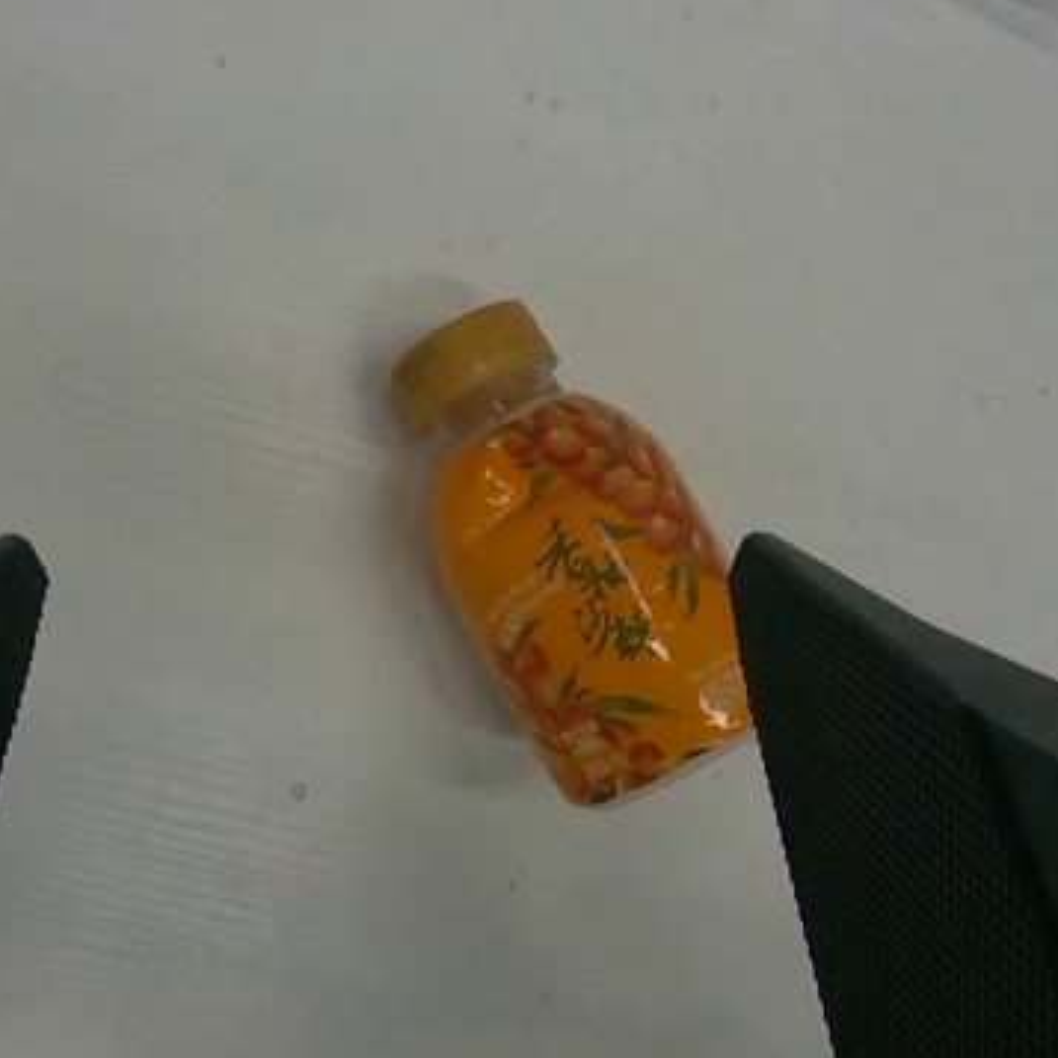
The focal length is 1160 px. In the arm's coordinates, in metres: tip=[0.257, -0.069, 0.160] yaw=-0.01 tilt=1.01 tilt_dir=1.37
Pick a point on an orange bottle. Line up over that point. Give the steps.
Orange bottle: at (582, 558)
Spot straight below the gripper: (214, 608)
Offset right in the image ≈ 0.072 m
Offset up in the image ≈ 0.012 m
Image right, in the arm's axes = (cos(yaw), sin(yaw)) = (cos(-0.01), sin(-0.01)) = (1.000, -0.010)
Image up, in the arm's axes = (-sin(yaw), cos(yaw)) = (0.010, 1.000)
Move = offset right × image right + offset up × image up = 0.072 × (1.000, -0.010) + 0.012 × (0.010, 1.000) = (0.072, 0.011) m
Target = tip + move = (0.257, -0.069) + (0.072, 0.011) = (0.329, -0.058) m
Distance to move = √(0.072² + 0.011²) = 0.073 m
Lined up to begin with (within 0.02 m)? 0.073 ≥ 0.02, so no
